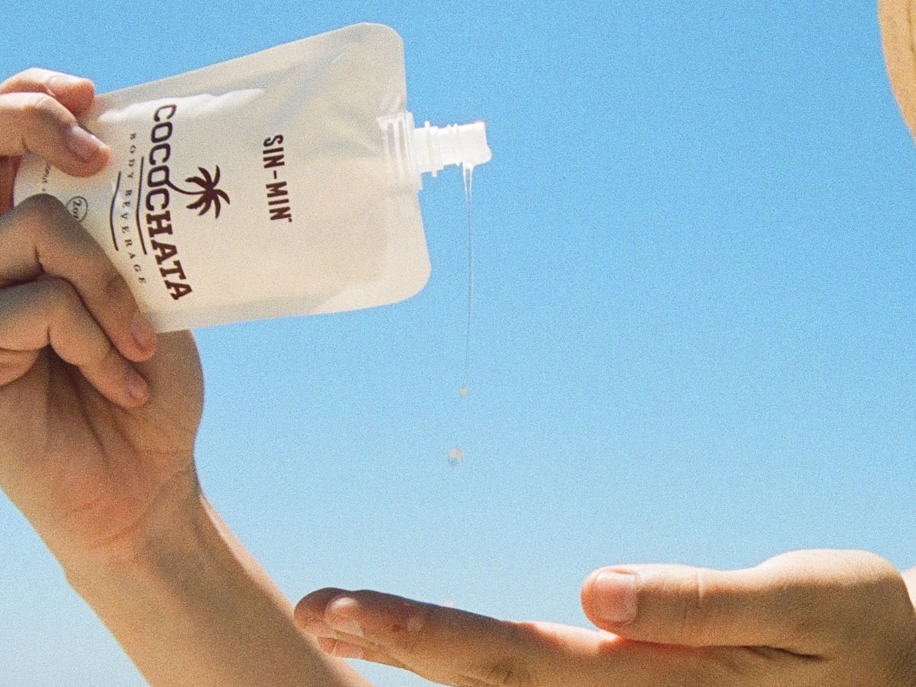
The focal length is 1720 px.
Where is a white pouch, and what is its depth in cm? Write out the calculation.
Pixel: (265, 182)
Edges: (17, 199), (487, 143)
Apparent size = √((487 - 17)² + (199 - 143)²) = 473 px
True size ≈ 14.0 cm
Distance = focal length × true size / apparent size = 1720 × 14.0 / 473 = 50.9 cm
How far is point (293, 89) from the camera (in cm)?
51.2
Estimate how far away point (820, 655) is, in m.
0.459
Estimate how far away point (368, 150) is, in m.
0.511
